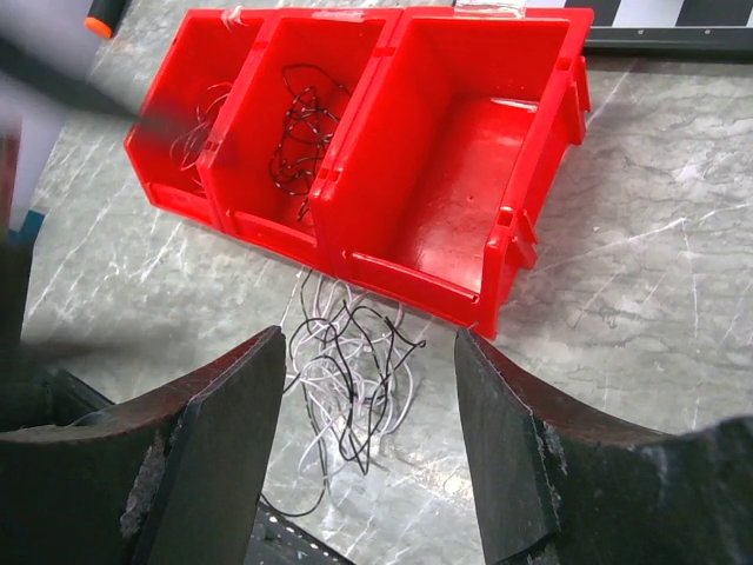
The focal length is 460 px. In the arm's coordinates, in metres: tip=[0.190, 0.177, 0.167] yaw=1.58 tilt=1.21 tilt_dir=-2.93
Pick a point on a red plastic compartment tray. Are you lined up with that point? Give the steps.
Red plastic compartment tray: pixel (464, 106)
Where the gripper would land if lowered vertically: (501, 376)
Error right in the image ≈ -0.014 m
Error up in the image ≈ 0.200 m
Image right, in the arm's axes = (cos(yaw), sin(yaw)) = (cos(1.58), sin(1.58)) = (-0.009, 1.000)
Image up, in the arm's axes = (-sin(yaw), cos(yaw)) = (-1.000, -0.009)
Move = error right × image right + error up × image up = -0.014 × (-0.009, 1.000) + 0.200 × (-1.000, -0.009) = (-0.200, -0.016) m
New position = tip + move = (0.190, 0.177) + (-0.200, -0.016) = (-0.010, 0.161) m
Distance to move = √((-0.200)² + (-0.016)²) = 0.201 m
Lined up (within 0.02 m)? 0.201 ≥ 0.02, so no
